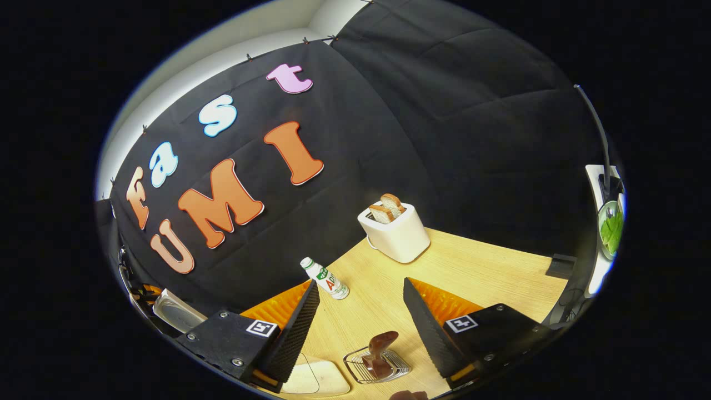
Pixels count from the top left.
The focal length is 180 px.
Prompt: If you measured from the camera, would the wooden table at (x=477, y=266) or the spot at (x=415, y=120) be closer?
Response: The wooden table at (x=477, y=266).

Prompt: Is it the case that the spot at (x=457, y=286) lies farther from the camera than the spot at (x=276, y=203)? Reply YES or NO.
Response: NO.

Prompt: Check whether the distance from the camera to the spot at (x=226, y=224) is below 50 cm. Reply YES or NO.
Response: NO.

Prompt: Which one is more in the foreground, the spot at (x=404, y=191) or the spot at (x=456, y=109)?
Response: The spot at (x=456, y=109).

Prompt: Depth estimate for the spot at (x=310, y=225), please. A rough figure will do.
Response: Approx. 75 cm.

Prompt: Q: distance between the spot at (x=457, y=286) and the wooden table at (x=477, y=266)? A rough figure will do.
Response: Approx. 7 cm.

